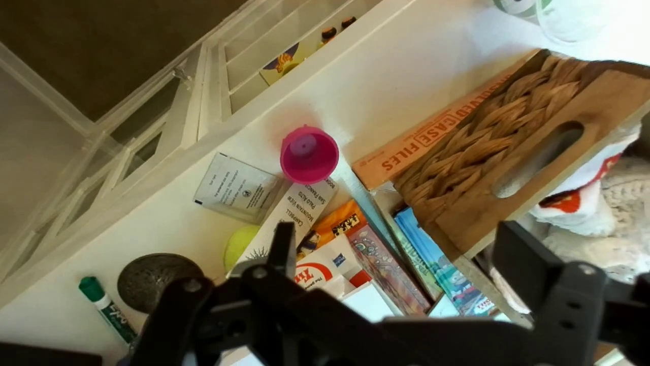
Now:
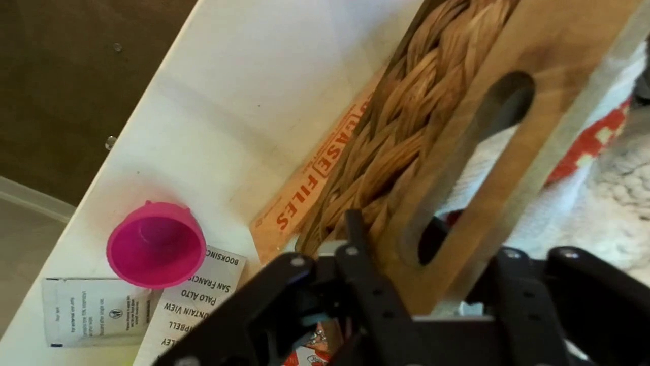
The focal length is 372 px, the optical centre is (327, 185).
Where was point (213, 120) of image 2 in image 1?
[365, 89]
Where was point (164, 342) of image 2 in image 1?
[280, 221]
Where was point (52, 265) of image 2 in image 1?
[228, 144]
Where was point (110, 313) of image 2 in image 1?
[244, 192]
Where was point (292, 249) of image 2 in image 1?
[391, 185]
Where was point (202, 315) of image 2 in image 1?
[305, 212]
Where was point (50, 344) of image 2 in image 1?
[194, 200]
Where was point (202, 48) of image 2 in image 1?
[382, 44]
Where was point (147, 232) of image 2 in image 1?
[295, 145]
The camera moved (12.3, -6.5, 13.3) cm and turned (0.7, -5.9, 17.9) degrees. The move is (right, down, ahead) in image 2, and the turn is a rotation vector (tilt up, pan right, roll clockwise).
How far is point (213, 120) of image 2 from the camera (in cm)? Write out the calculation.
Match in image 1: (365, 89)
Lens distortion: small
With the camera's turn undone = (365, 89) rotated by (-0.7, 5.9, -17.9) degrees = (372, 80)
Shift in x = 372 - 213 = 159 px
Pixels from centre = 372 - 327 = 45 px
Depth = (focal length * move right - pixels from centre * move ahead) / shift = (372 * 12.3 - 45 * 13.3) / 159 = (4575.6 - 598.5) / 159 = 3977.1 / 159 = 25.0 cm
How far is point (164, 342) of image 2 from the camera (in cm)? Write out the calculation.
Match in image 1: (280, 221)
Lens distortion: small
With the camera's turn undone = (280, 221) rotated by (-0.7, 5.9, -17.9) degrees = (332, 232)
Shift in x = 332 - 164 = 168 px
Pixels from centre = 332 - 327 = 5 px
Depth = (focal length * move right - pixels from centre * move ahead) / shift = (372 * 12.3 - 5 * 13.3) / 168 = (4575.6 - 66.5) / 168 = 4509.1 / 168 = 26.8 cm
